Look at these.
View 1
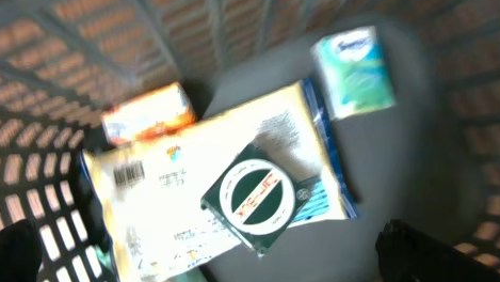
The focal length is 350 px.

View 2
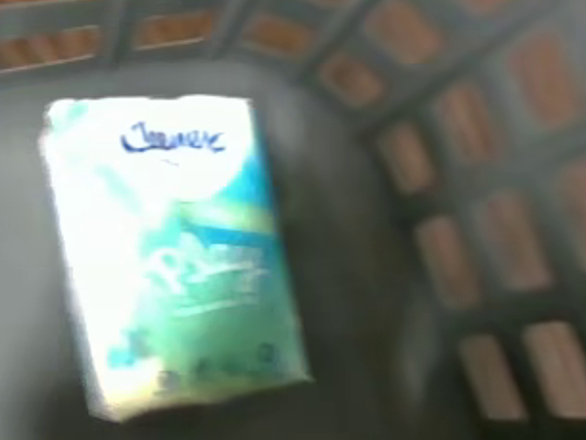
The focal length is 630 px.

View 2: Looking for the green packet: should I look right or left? Left.
